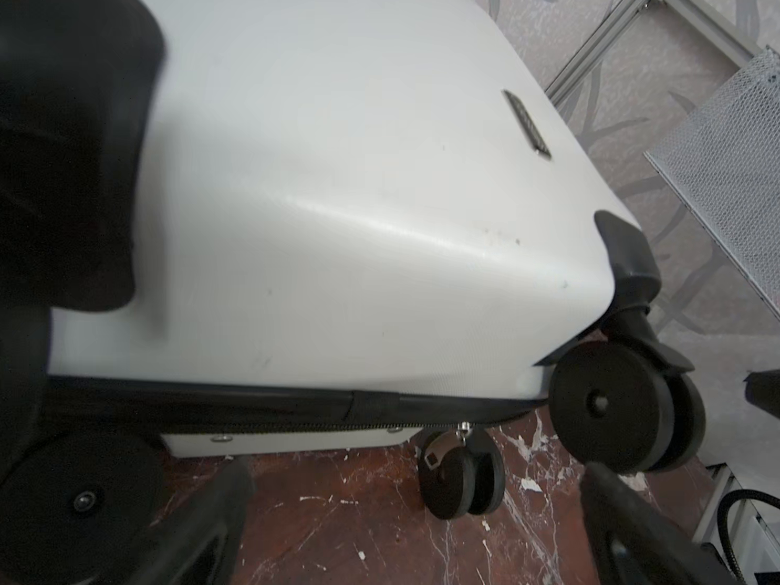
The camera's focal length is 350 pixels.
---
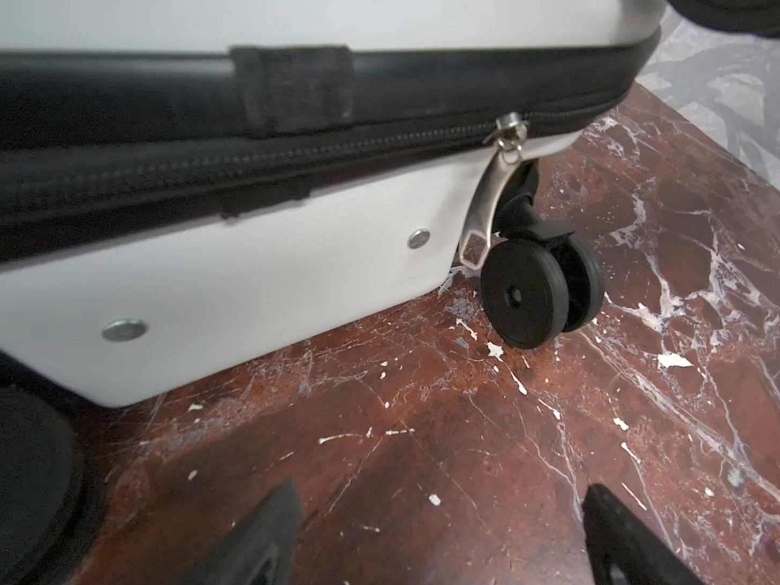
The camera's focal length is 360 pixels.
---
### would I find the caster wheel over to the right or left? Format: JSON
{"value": "right"}

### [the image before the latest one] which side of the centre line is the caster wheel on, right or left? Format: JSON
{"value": "right"}

